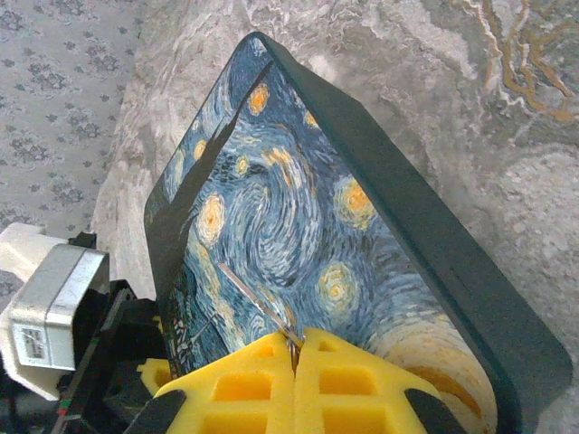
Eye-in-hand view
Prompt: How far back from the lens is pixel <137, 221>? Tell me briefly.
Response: In camera coordinates, pixel <137, 221> has a depth of 42.3 cm.

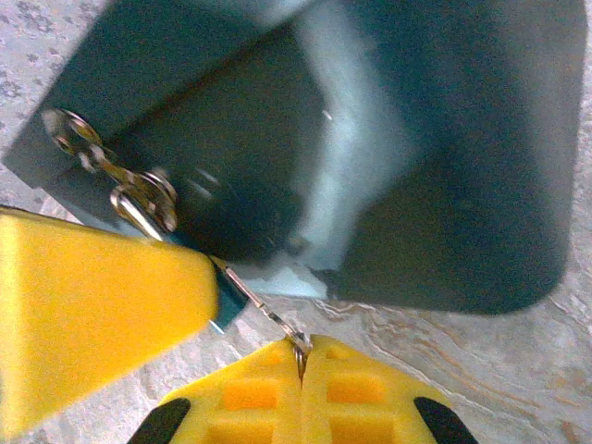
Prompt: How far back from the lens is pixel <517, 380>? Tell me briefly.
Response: In camera coordinates, pixel <517, 380> has a depth of 11.6 cm.

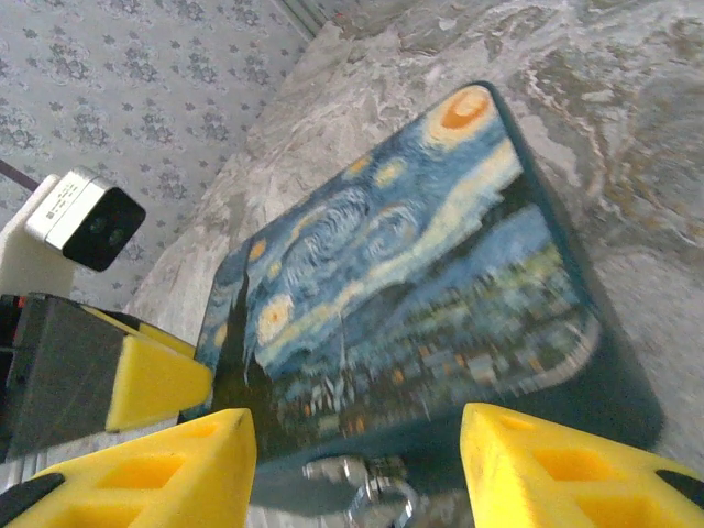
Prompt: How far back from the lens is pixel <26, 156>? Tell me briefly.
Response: In camera coordinates, pixel <26, 156> has a depth of 56.1 cm.

